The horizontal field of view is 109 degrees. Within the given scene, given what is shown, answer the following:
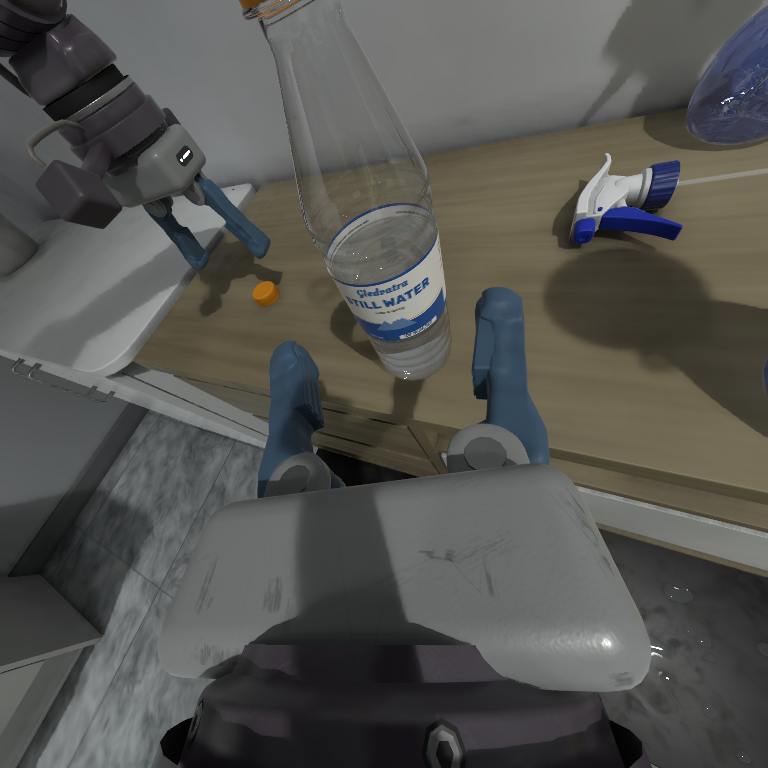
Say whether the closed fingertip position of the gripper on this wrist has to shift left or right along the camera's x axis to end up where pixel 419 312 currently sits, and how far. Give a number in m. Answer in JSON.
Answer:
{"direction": "right", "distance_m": 0.019}

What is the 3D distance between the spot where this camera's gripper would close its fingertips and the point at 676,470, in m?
0.185

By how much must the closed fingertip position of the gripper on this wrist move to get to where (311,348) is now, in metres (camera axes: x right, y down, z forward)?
(-0.078, -0.016, 0.166)

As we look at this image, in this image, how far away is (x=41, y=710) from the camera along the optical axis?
3.156 ft

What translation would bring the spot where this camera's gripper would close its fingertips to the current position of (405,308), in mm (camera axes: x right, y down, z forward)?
(10, -21, 34)

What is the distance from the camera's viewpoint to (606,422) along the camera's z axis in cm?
17.9

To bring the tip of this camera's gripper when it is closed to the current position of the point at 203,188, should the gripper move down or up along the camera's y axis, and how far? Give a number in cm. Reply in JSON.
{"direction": "up", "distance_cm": 14.2}

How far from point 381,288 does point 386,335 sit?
0.132 feet

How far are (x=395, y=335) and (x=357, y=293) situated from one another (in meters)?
0.039

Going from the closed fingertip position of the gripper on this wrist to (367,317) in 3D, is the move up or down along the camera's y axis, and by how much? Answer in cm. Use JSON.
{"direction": "up", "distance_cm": 1.9}

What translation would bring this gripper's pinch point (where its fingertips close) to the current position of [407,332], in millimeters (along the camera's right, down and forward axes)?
(13, -11, 51)

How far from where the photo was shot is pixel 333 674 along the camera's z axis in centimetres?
3.1

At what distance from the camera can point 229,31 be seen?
346 millimetres

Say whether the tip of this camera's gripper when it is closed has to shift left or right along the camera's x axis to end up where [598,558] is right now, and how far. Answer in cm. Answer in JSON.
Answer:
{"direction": "right", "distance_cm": 2.6}

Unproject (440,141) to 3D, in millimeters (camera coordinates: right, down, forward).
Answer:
(79, -339, 382)

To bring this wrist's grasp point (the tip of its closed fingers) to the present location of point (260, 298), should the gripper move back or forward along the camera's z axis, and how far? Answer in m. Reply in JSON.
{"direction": "forward", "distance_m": 0.211}

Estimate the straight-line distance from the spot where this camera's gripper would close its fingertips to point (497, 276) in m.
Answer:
0.191

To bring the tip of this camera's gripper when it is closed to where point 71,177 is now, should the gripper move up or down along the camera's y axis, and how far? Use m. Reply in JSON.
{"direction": "up", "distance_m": 0.096}

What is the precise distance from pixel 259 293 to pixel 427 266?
268 millimetres

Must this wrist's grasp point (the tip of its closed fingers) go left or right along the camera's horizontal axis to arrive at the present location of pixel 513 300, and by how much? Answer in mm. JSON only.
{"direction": "right", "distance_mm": 43}
